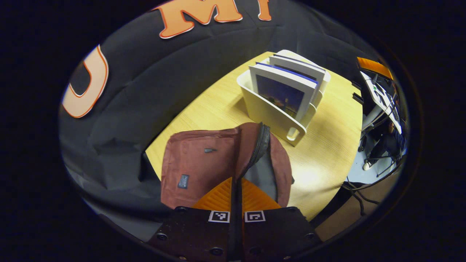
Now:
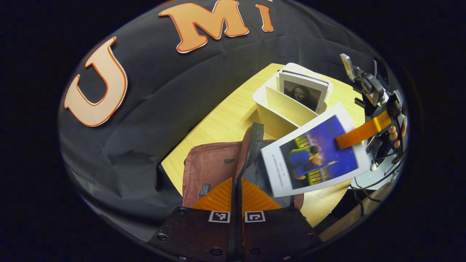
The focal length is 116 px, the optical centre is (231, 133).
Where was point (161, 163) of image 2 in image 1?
[146, 151]
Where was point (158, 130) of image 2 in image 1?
[140, 117]
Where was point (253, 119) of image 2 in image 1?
[240, 105]
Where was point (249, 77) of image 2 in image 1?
[241, 63]
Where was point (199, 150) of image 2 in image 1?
[178, 138]
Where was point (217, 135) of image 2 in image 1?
[201, 122]
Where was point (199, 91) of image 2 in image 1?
[183, 76]
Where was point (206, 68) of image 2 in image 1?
[192, 52]
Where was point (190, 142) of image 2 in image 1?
[174, 129]
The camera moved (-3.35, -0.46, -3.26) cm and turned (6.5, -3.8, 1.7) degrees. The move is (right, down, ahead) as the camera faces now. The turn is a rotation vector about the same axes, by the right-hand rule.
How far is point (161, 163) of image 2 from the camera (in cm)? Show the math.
Match in image 1: (146, 151)
Lens distortion: too large to triangulate
Depth ≈ 51.0 cm
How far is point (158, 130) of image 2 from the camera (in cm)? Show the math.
Match in image 1: (140, 117)
Lens distortion: too large to triangulate
Depth ≈ 39.5 cm
